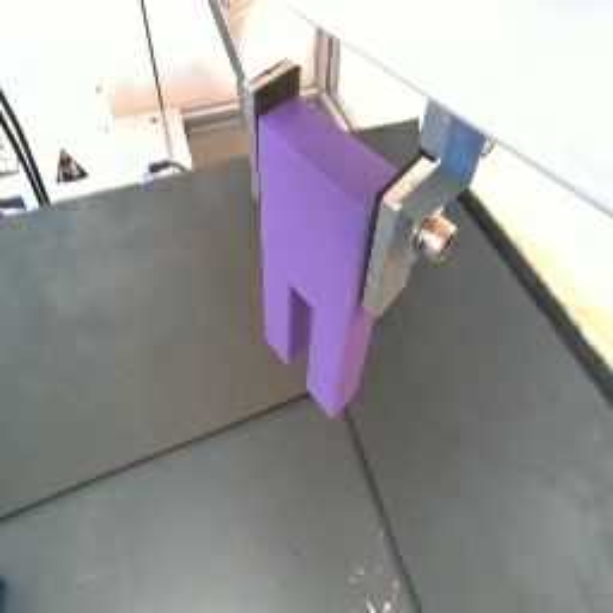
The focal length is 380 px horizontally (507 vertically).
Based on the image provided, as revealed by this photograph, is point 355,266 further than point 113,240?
No

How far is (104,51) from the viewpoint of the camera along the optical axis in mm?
722

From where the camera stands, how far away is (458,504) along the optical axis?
330mm

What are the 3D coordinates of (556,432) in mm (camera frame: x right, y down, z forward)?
(205, 73, 295)

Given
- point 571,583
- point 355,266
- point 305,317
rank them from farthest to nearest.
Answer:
point 571,583 > point 305,317 > point 355,266

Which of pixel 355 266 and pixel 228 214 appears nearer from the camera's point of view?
pixel 355 266

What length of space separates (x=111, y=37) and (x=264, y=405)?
64.4 cm

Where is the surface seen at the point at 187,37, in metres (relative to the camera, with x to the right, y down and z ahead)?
(-0.225, -0.414, 0.754)

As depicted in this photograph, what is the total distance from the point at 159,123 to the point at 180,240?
0.400 m

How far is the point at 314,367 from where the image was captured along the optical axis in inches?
7.37

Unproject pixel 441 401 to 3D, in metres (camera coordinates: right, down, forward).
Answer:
(0.137, 0.066, 0.359)

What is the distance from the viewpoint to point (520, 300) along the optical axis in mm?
330

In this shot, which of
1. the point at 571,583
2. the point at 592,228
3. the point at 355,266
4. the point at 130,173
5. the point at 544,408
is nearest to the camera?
the point at 355,266

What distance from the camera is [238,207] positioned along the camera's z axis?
38.9cm

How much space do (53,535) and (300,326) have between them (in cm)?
32.6

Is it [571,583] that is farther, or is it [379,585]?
[379,585]

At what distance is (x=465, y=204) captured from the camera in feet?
1.285

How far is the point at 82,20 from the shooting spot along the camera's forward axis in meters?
0.685

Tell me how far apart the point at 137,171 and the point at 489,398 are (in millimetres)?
483

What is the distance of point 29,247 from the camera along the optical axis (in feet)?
1.109

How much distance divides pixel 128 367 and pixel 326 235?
12.10 inches

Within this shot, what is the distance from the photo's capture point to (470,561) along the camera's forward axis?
12.38 inches

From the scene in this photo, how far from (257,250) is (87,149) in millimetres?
233
